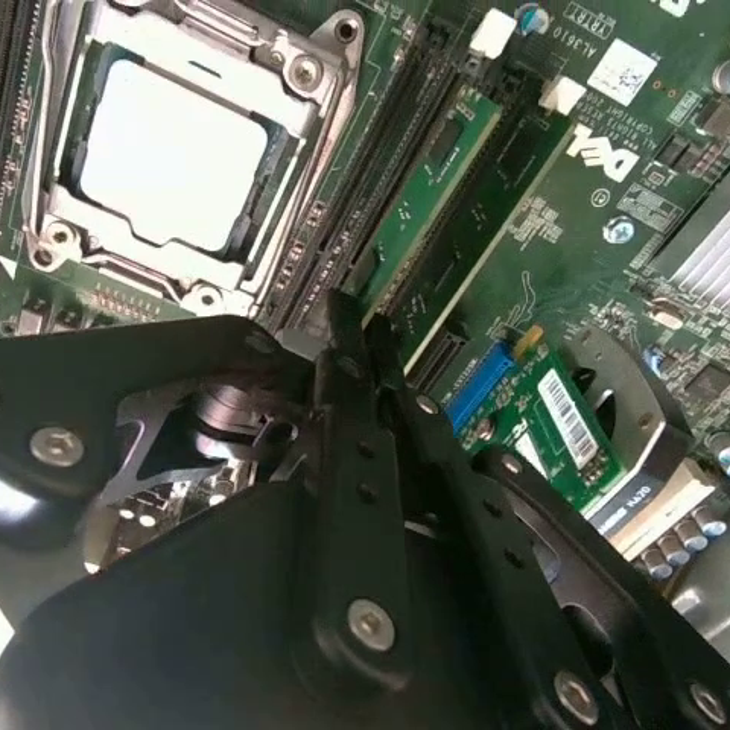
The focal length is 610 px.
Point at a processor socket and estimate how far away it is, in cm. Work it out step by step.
Position in the image: (201, 120)
Endpoints: (60, 102), (320, 175)
Span in pixels = sqrt((320 - 60)^2 + (175 - 102)^2) = 270 px
Actual span: about 7.1 cm
Distance = focal length * actual span / span in pixels = 610 * 7.1 / 270 = 16.0 cm
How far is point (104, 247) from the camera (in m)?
0.18
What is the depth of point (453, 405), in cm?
20.2
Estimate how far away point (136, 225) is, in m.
0.17
